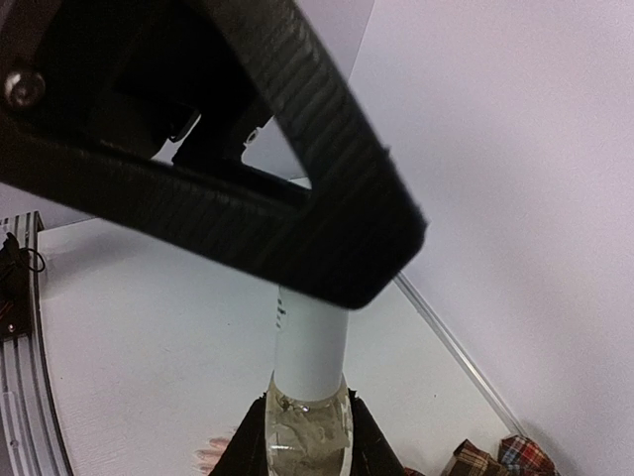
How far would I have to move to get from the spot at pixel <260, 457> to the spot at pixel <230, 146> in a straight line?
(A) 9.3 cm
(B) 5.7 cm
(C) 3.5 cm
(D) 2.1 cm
(A) 9.3 cm

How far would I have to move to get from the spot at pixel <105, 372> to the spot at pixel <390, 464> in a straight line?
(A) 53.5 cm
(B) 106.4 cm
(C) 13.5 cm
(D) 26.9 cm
(A) 53.5 cm

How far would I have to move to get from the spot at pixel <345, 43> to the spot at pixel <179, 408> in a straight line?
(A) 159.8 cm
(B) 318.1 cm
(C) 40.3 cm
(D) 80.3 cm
(D) 80.3 cm

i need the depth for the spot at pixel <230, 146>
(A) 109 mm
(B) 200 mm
(A) 109 mm

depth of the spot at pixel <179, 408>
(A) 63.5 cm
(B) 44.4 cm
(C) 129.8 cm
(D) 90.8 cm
(B) 44.4 cm

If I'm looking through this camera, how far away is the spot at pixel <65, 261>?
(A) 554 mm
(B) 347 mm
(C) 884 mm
(A) 554 mm

